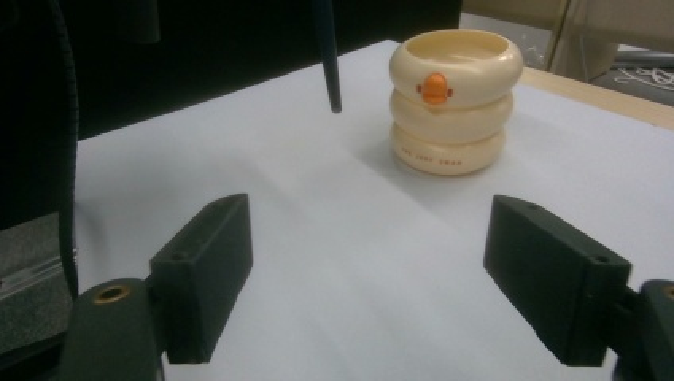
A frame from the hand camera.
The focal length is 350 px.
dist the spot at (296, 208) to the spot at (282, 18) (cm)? 67.9
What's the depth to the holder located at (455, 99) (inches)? 9.8
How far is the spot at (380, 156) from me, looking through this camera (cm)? 33.6
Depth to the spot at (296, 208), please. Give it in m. 0.291
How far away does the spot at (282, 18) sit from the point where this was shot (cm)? 81.3
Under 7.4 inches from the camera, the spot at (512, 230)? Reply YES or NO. YES
